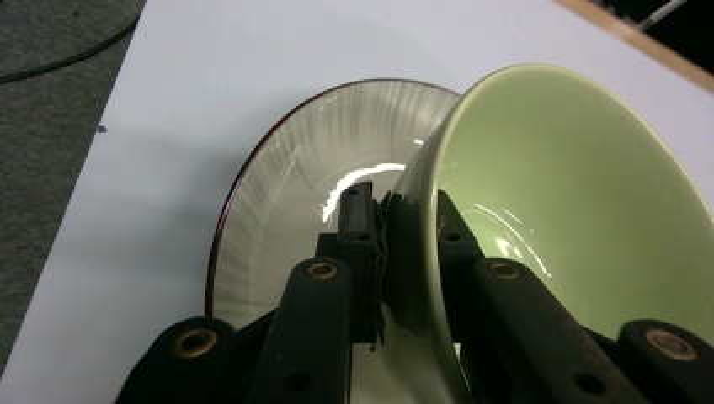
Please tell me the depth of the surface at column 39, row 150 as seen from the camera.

about 0.639 metres

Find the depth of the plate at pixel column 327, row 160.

about 0.147 metres

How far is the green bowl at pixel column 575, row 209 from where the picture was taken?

about 0.171 metres

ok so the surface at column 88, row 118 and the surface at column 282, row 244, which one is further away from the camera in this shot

the surface at column 88, row 118

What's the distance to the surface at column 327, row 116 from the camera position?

about 0.139 metres

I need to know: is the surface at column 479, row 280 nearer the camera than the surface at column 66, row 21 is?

yes

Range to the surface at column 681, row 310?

about 0.138 metres

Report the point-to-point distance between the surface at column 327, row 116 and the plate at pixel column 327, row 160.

about 0.018 metres

